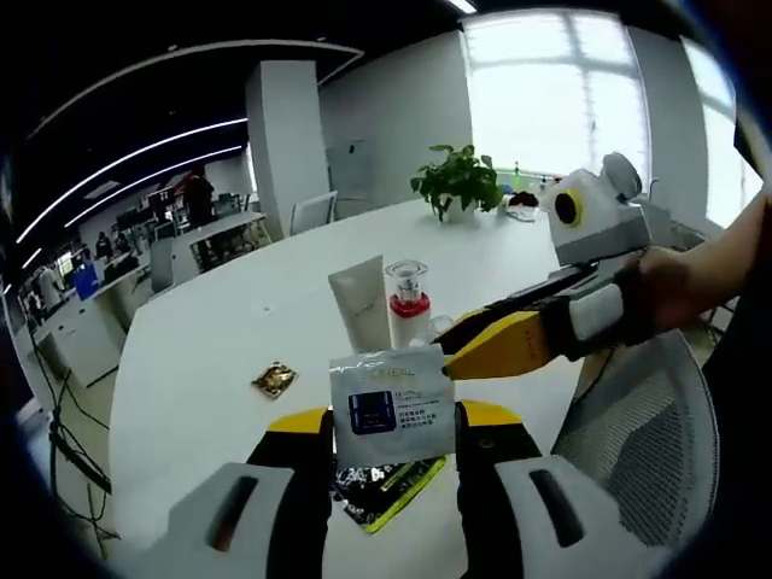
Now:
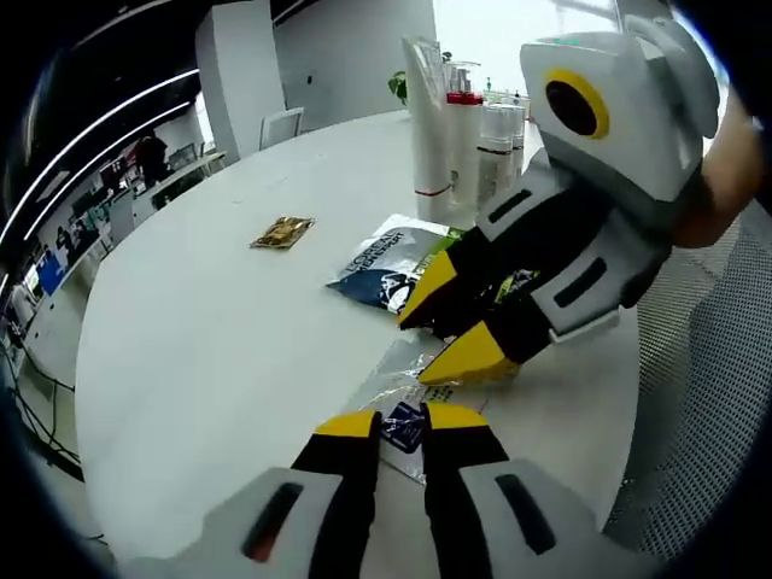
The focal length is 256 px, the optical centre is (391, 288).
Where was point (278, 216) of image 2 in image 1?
[275, 358]
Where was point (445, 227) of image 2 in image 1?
hidden
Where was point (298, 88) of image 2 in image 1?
[341, 156]
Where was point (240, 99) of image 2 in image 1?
[284, 163]
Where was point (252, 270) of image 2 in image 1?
[249, 409]
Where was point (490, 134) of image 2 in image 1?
hidden
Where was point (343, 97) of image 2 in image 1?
[382, 171]
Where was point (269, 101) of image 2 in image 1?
[312, 167]
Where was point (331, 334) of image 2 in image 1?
hidden
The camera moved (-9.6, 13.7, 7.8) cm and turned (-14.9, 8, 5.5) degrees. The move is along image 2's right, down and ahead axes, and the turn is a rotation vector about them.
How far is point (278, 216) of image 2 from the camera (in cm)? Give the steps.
Same point in image 1: (275, 358)
Lens distortion: too large to triangulate
Depth by eye ≈ 31.8 cm
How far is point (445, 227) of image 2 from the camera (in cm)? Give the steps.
Same point in image 1: hidden, so can't triangulate
Depth by eye ≈ 23.9 cm
